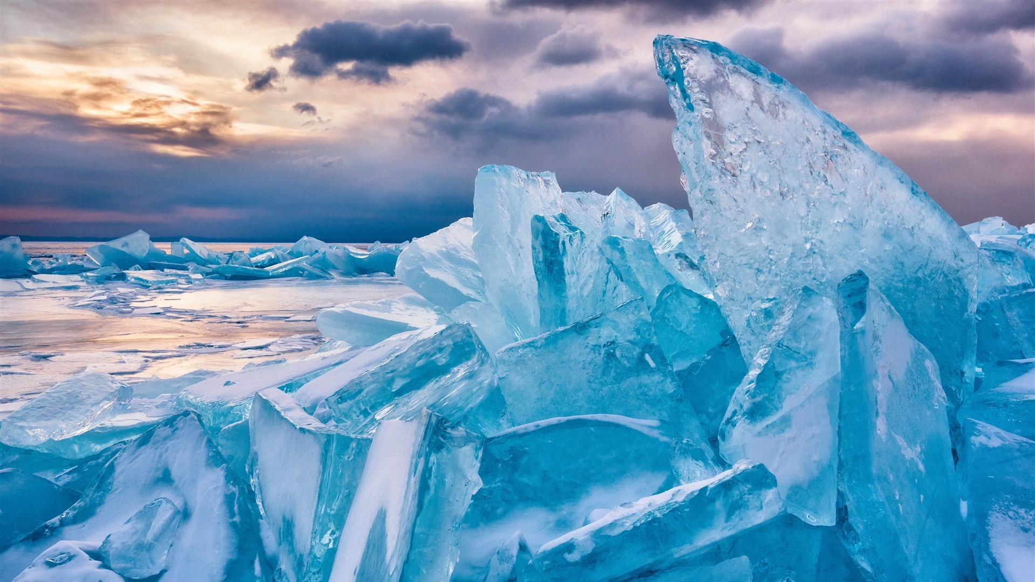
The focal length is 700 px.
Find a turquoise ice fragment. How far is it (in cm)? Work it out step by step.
Location: (809, 206)
Opposite edges: (654, 54), (974, 352)
Apparent size = sqrt((974 - 654)^2 + (352 - 54)^2) = 437 px
True size ≈ 120.0 cm
Depth = focal length * true size / apparent size = 700 * 120.0 / 437 = 192.2 cm
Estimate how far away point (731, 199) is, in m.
1.962
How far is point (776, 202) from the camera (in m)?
1.920
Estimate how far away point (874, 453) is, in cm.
144.5
